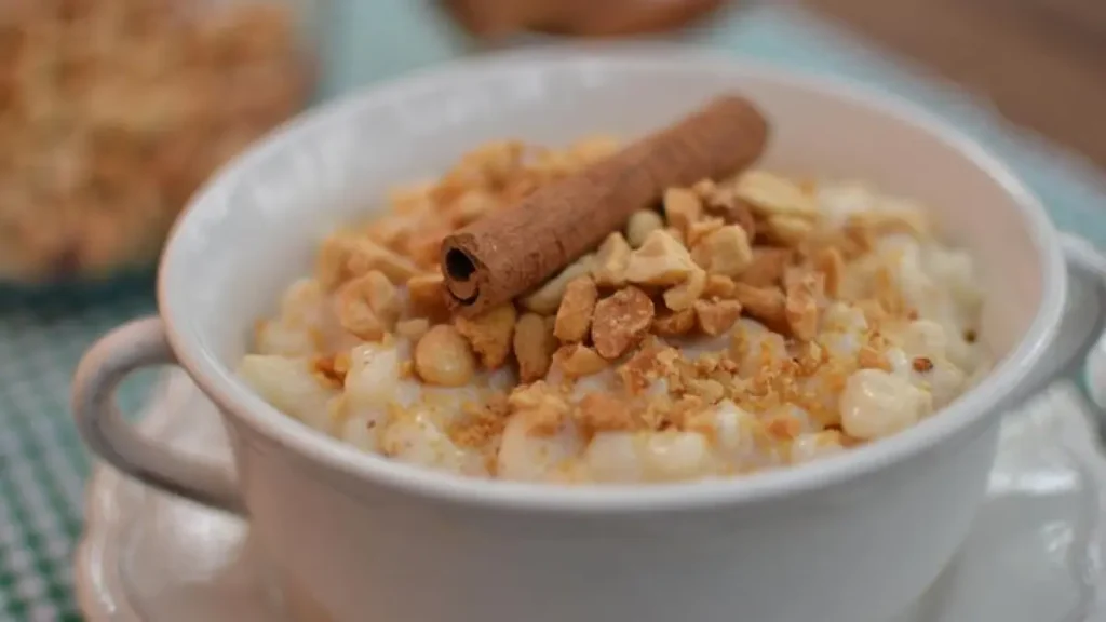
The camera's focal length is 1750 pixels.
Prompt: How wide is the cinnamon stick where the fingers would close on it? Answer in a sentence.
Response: The width of the cinnamon stick is 1.0 centimetres.

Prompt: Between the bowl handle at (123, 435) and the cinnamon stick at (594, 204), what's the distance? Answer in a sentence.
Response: As the crow flies, the bowl handle at (123, 435) to the cinnamon stick at (594, 204) is 7.2 centimetres.

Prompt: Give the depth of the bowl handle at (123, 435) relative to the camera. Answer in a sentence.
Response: The estimated depth of the bowl handle at (123, 435) from the camera is 23.6 centimetres.

